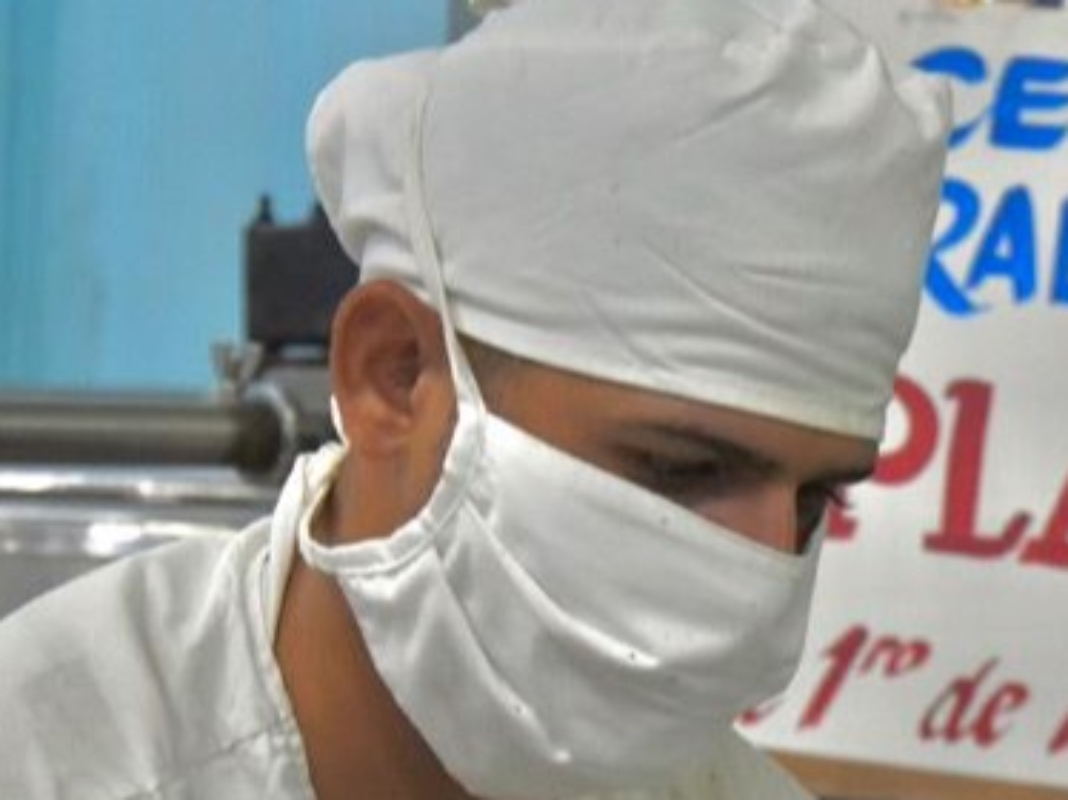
**Question:** What depth would a depth sensor at the camera report for the white face mask at [561, 607]? Give it in meters. Digits only.
**Answer:** 1.53

